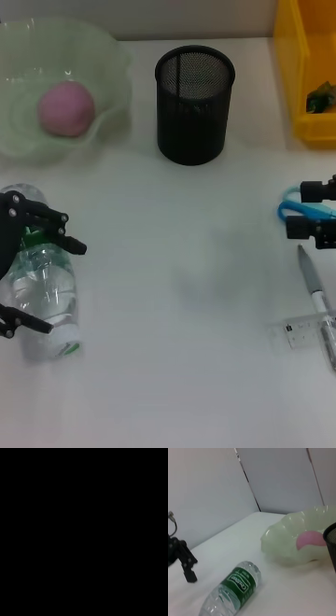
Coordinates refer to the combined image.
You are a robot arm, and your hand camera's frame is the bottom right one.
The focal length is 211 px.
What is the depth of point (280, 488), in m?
0.74
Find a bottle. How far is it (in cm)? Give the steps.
Position in the image: (233, 588)
Opposite edges: (219, 583), (243, 604)
Apparent size = √((243 - 219)² + (604 - 583)²) = 32 px
Actual size ≈ 6.2 cm
Depth = focal length · actual size / apparent size = 211 · 6.2 / 32 = 40.9 cm
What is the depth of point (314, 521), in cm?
56.1
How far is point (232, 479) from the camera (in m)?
0.90
